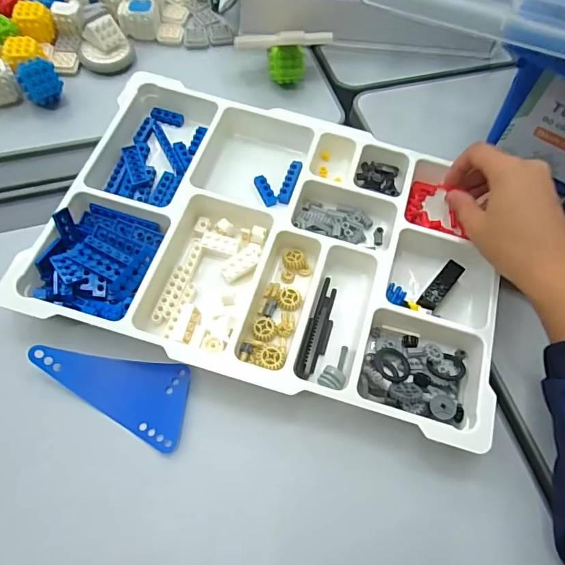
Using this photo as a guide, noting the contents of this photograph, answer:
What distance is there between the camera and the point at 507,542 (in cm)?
31.0

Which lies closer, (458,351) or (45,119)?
(458,351)

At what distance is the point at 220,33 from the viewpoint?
560 millimetres

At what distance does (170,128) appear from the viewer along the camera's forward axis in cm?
47.9

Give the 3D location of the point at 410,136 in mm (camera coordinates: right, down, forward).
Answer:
(148, -166, 553)

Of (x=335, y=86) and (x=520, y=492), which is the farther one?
(x=335, y=86)

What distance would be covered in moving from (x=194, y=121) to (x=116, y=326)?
24.6cm

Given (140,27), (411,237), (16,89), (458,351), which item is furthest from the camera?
(140,27)

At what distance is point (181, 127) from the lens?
0.48 metres

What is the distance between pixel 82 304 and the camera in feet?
1.22

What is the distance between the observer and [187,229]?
1.375ft

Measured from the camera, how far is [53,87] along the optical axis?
1.571 feet

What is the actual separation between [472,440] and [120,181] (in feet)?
1.21

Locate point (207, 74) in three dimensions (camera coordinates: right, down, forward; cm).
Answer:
(-8.2, -22.3, 52.5)

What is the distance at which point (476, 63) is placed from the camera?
54.1 centimetres

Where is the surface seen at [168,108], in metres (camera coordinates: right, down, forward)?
(-0.115, -0.173, 0.486)

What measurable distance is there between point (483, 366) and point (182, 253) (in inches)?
10.36

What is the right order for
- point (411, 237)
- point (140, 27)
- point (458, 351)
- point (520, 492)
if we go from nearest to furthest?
point (520, 492) < point (458, 351) < point (411, 237) < point (140, 27)

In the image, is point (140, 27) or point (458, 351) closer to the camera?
point (458, 351)

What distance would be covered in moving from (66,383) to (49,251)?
0.11m

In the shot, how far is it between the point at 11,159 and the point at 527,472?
1.768 ft

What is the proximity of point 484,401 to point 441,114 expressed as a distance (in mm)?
355

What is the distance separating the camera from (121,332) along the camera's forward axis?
344mm
